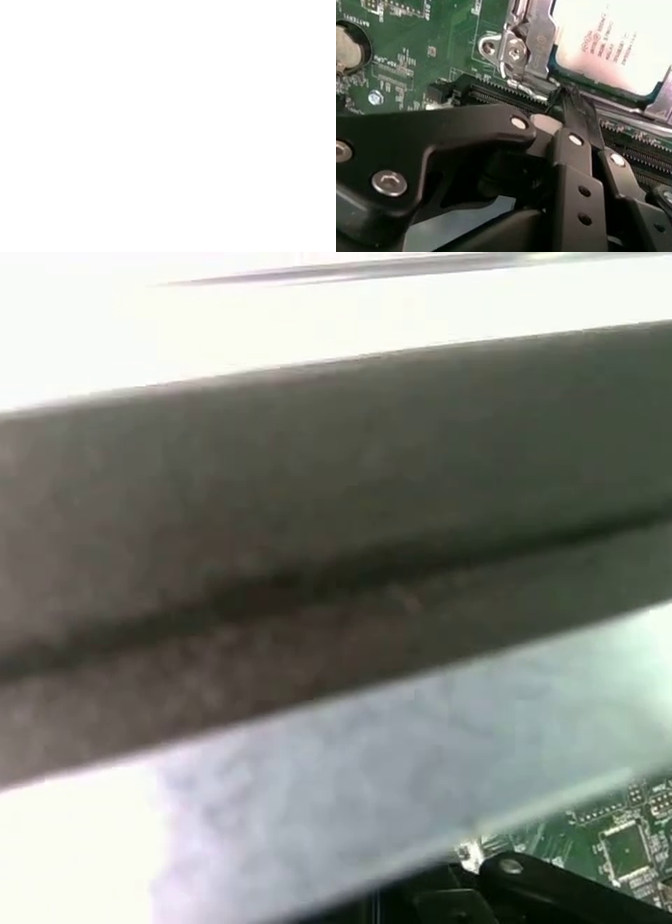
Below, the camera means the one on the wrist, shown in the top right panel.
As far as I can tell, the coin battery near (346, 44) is 18 cm from the camera.
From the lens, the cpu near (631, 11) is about 13 cm away.
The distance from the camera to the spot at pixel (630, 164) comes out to 16 cm.
